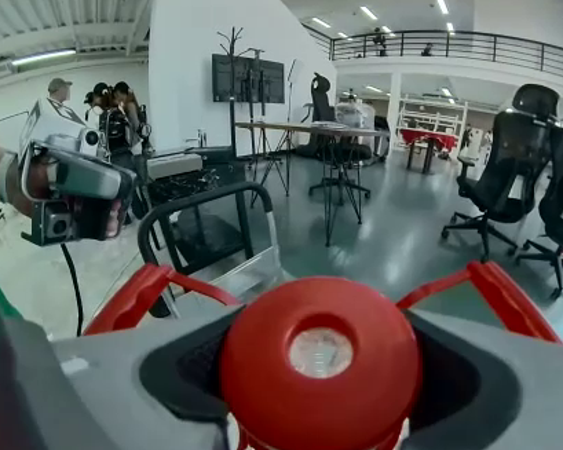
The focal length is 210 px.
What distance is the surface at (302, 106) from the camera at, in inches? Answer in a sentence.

Measured from the camera, the surface at (302, 106) is 142.8 in away.

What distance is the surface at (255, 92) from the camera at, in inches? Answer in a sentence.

Measured from the camera, the surface at (255, 92) is 110.9 in away.

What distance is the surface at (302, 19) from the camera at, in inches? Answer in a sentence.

Measured from the camera, the surface at (302, 19) is 205.2 in away.

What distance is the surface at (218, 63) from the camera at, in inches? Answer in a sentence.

Measured from the camera, the surface at (218, 63) is 94.3 in away.

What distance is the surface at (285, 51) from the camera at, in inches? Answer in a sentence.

Measured from the camera, the surface at (285, 51) is 116.9 in away.

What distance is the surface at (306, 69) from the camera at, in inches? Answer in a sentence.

Measured from the camera, the surface at (306, 69) is 133.0 in away.

